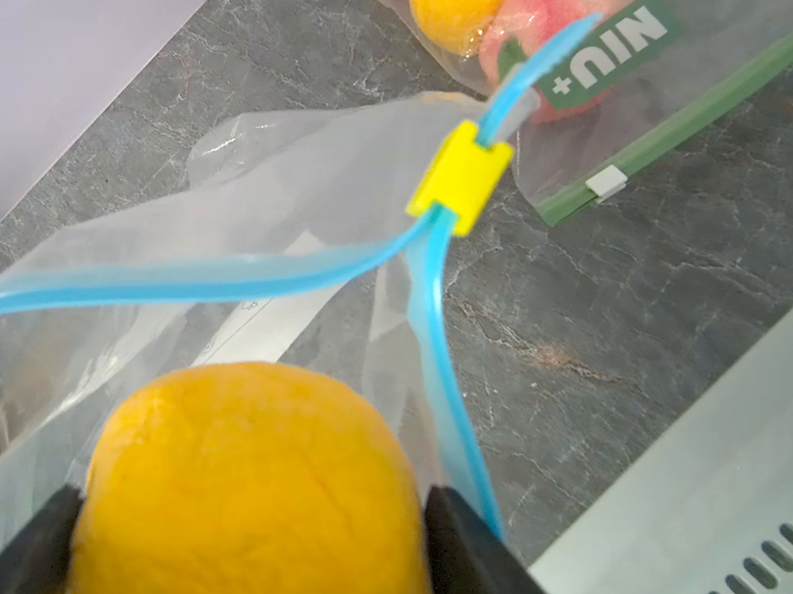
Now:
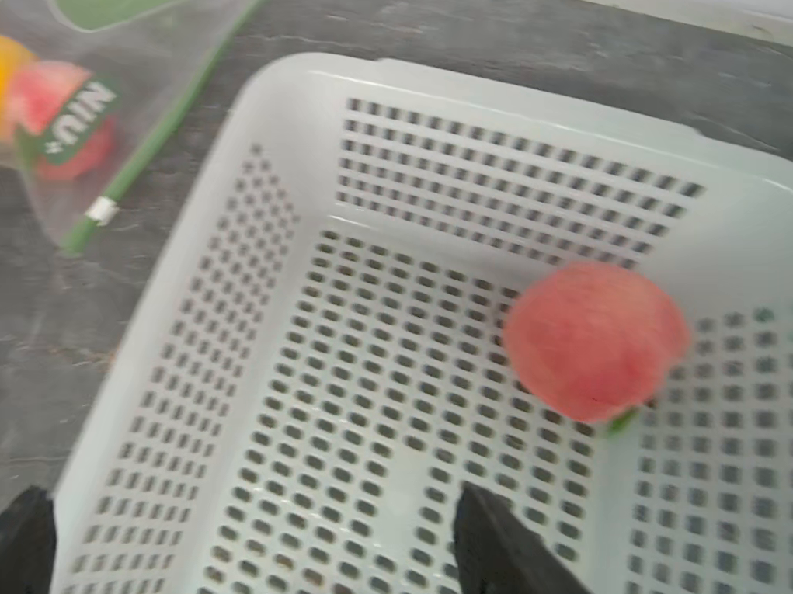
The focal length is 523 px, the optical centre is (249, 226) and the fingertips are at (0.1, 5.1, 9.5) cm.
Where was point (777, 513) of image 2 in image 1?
out of view
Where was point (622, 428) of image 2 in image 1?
out of view
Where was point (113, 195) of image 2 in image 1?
[626, 168]
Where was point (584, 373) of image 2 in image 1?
out of view
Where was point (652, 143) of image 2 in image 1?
out of view
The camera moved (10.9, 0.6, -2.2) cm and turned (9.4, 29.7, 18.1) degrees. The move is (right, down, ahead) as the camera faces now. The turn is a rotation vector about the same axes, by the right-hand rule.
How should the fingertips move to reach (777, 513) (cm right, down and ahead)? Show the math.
Same point in image 1: out of view, so can't triangulate
Depth ≈ 19.0 cm
Right of the camera ≈ 19.2 cm
Down from the camera ≈ 9.8 cm
From the fingertips = (right, down, depth) - fingertips = (19.2, 9.8, 19.0) - (0.1, 5.1, 9.5) = (19.1, 4.7, 9.5) cm
Is that point where the fingertips would close? no
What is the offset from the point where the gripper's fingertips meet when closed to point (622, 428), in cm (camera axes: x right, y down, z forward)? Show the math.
Same point in image 1: out of view, so can't triangulate
Depth ≈ 26.8 cm
Right of the camera ≈ 19.1 cm
Down from the camera ≈ 9.7 cm
From the fingertips = (right, down, depth) - fingertips = (19.1, 9.7, 26.8) - (0.1, 5.1, 9.5) = (19.0, 4.6, 17.3) cm
Is that point where the fingertips would close? no
